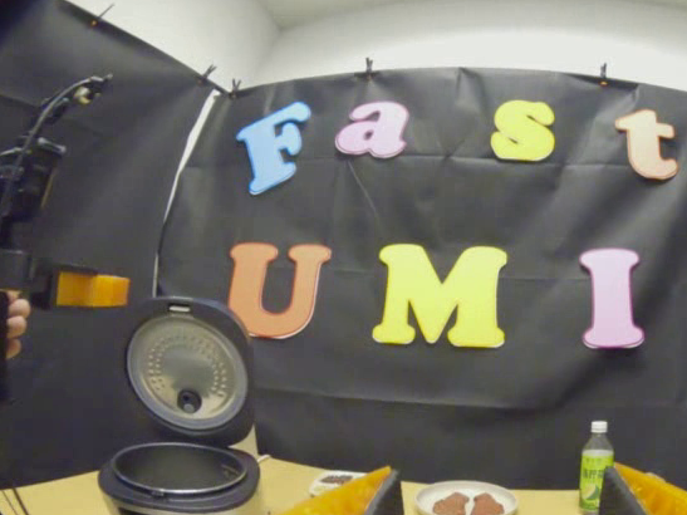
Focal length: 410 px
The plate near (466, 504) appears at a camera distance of 24.1 inches.
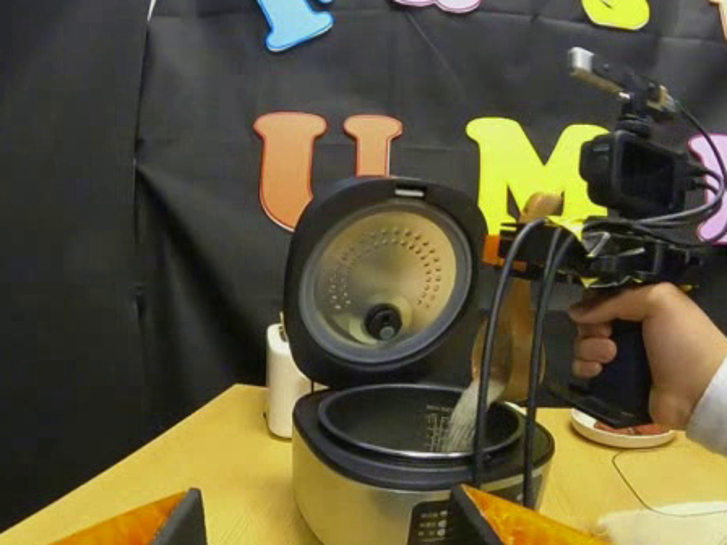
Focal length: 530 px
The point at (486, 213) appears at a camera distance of 39.2 inches.
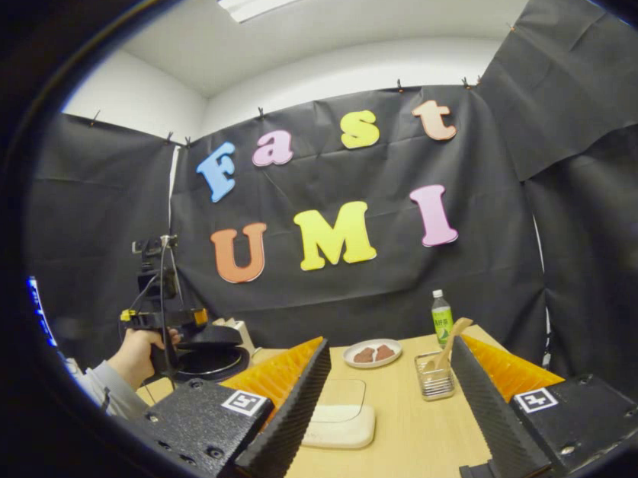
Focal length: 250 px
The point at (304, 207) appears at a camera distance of 45.6 inches.
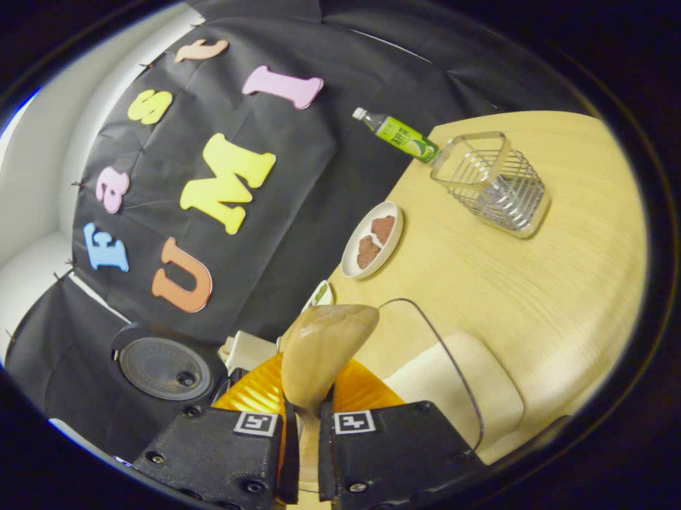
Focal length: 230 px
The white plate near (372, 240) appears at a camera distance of 21.9 inches.
